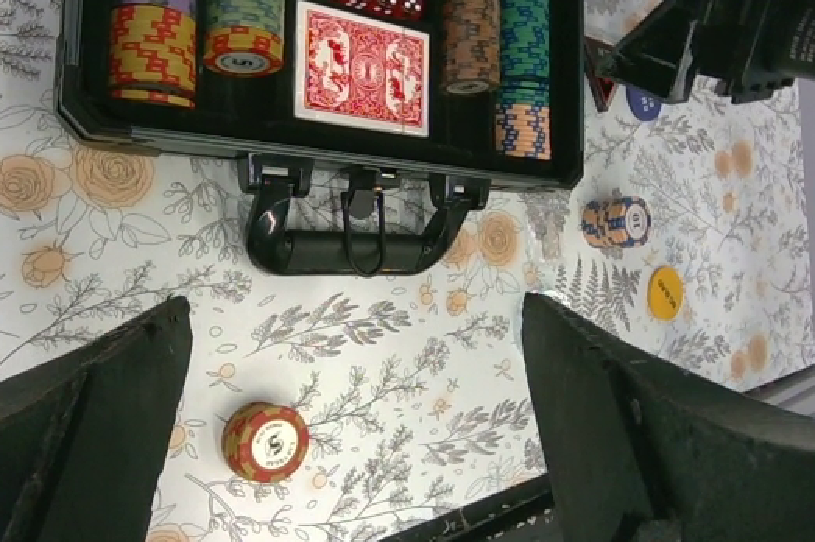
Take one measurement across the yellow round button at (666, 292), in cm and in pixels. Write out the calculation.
Actual size ≈ 4.7 cm
Edges: (666, 267), (666, 320)
Size in the image = 320 - 267 = 53 px
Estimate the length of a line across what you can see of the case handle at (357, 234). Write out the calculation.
Actual size ≈ 5.8 cm
Edges: (354, 272), (364, 168)
Size in the image = sqrt((364 - 354)^2 + (272 - 168)^2) = 104 px
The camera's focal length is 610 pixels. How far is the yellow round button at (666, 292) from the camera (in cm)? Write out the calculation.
Distance from the camera = focal length * actual size / size in the image = 610 * 4.7 / 53 = 54.1 cm
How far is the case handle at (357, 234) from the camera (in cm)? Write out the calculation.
Distance from the camera = focal length * actual size / size in the image = 610 * 5.8 / 104 = 34.0 cm
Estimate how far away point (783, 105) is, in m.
0.679
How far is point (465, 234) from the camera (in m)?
0.421
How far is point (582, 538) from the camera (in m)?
0.108
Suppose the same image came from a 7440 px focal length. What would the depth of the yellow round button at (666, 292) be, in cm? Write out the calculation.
Distance from the camera = focal length * actual size / size in the image = 7440 * 4.7 / 53 = 659.8 cm
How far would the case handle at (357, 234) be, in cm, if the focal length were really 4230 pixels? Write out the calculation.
Distance from the camera = focal length * actual size / size in the image = 4230 * 5.8 / 104 = 235.9 cm
